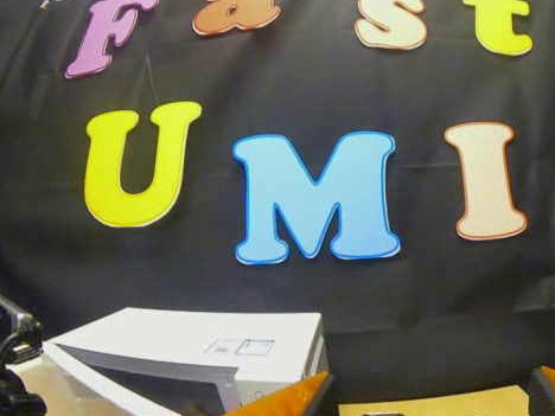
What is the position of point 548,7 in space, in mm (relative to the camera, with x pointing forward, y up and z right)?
(732, 680, 687)

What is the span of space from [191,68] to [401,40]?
512 mm

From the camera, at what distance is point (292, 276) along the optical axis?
76.1 centimetres

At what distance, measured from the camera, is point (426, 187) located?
737mm

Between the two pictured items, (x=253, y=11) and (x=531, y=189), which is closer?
(x=531, y=189)

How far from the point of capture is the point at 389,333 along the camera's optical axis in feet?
2.31

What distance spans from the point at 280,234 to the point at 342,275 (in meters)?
0.16

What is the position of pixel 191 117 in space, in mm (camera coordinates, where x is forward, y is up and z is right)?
(845, 226, -210)

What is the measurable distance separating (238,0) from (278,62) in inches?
10.64

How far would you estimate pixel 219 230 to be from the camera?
79.8cm

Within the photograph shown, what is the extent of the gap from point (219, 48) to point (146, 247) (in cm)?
54.3

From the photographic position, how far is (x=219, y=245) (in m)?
0.79

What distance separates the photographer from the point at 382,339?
704 mm

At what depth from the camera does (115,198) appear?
0.85 metres

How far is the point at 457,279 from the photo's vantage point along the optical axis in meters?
0.69
